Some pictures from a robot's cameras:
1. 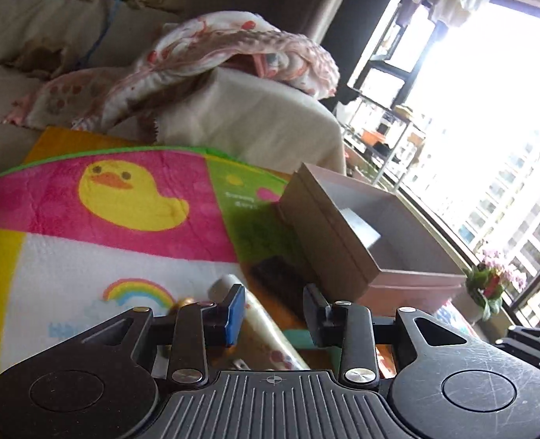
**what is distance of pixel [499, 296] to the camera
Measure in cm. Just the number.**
132.5

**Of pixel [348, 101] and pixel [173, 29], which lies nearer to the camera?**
pixel [173, 29]

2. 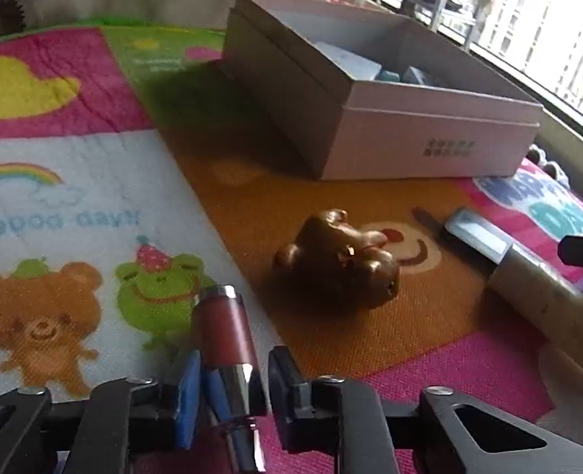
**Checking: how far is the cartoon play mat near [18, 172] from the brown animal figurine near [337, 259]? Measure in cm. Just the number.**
17.0

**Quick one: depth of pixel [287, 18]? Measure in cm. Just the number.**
42.2

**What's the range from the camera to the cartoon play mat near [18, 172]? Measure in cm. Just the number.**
23.1

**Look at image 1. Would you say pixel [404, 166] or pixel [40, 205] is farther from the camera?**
pixel [404, 166]

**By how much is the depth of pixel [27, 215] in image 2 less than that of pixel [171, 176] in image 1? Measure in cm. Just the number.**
13.4

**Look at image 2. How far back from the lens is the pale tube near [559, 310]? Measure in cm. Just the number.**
23.3

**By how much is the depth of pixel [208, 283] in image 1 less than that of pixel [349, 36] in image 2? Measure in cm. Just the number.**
22.4

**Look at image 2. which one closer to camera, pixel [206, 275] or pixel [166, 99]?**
pixel [206, 275]

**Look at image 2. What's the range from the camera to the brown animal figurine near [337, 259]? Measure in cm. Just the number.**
20.9

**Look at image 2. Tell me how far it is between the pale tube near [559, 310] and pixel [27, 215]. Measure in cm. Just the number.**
27.2

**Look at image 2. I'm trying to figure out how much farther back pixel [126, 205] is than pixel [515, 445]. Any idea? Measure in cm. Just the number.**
16.1

